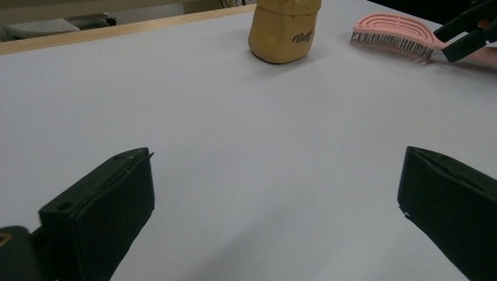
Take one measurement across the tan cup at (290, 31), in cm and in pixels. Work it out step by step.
Actual span ~ 7.8 cm
Opposite edges: (251, 31), (314, 31)
Apparent span = 314 - 251 = 63 px
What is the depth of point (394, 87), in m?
0.307
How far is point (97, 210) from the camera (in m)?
0.059
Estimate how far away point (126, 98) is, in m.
0.246
